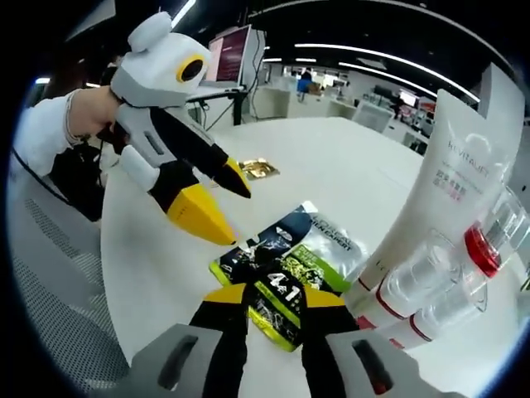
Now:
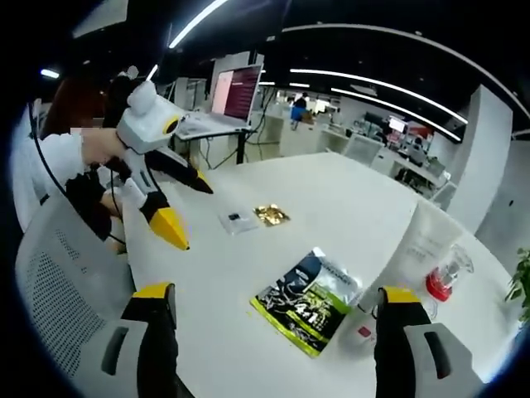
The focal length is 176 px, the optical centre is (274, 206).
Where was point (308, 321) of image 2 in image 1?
[285, 298]
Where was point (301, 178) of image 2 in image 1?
[300, 136]
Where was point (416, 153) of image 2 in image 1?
[428, 127]
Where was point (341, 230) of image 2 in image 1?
[342, 185]
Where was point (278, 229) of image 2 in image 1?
[262, 182]
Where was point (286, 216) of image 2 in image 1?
[275, 169]
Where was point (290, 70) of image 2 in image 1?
[295, 45]
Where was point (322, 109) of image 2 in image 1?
[330, 83]
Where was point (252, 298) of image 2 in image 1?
[213, 263]
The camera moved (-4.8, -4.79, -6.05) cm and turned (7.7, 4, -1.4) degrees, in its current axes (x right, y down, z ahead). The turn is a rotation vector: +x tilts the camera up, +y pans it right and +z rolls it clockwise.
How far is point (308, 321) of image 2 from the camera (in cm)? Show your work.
Match in image 1: (285, 298)
Lens distortion: too large to triangulate
Depth ≈ 19.6 cm
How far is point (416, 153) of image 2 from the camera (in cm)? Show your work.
Match in image 1: (428, 127)
Lens distortion: too large to triangulate
Depth ≈ 233.1 cm
